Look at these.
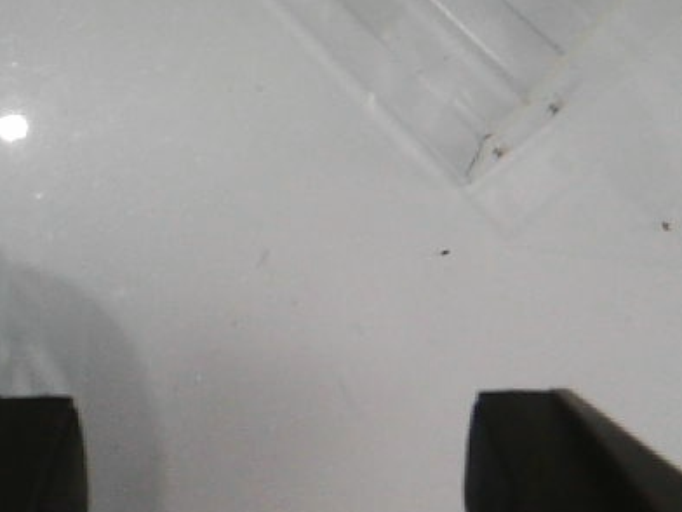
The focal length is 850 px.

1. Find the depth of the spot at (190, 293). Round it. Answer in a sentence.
The estimated depth of the spot at (190, 293) from the camera is 32 cm.
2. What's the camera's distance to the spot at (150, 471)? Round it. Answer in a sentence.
The range from the camera to the spot at (150, 471) is 30 cm.
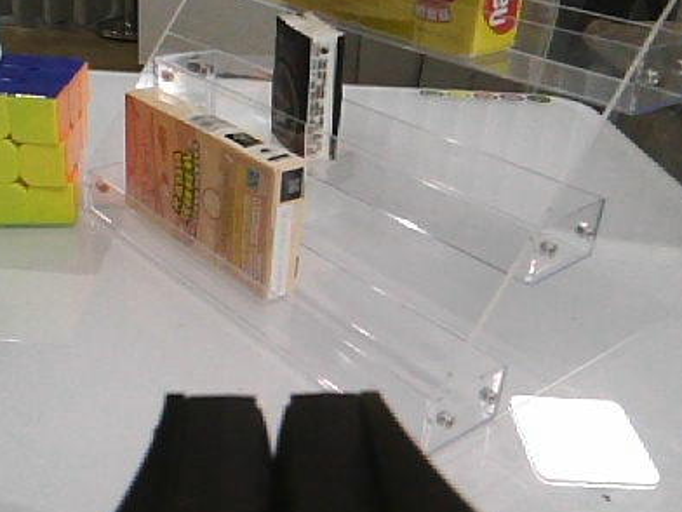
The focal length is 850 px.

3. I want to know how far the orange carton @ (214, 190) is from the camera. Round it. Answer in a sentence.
Relative to the camera, the orange carton @ (214, 190) sits at a depth of 50 cm.
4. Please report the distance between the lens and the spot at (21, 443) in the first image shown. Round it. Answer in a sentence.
The range from the camera to the spot at (21, 443) in the first image shown is 10 cm.
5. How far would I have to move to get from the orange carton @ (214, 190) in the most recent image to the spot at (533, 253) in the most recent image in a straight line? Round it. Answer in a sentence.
The distance from the orange carton @ (214, 190) in the most recent image to the spot at (533, 253) in the most recent image is 20 cm.
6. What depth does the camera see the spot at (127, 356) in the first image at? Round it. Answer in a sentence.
The distance between the camera and the spot at (127, 356) in the first image comes out to 31 cm.
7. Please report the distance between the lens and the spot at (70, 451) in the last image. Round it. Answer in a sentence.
The depth of the spot at (70, 451) in the last image is 37 cm.
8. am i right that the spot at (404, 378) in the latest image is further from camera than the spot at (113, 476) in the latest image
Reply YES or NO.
YES
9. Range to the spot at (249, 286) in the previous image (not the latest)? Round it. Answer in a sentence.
Looking through the camera, the spot at (249, 286) in the previous image (not the latest) is about 33 cm away.
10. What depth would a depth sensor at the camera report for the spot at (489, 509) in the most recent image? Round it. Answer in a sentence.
Looking through the camera, the spot at (489, 509) in the most recent image is about 37 cm away.
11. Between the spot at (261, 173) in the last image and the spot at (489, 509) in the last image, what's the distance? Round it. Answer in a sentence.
Between the spot at (261, 173) in the last image and the spot at (489, 509) in the last image, the distance is 20 cm.
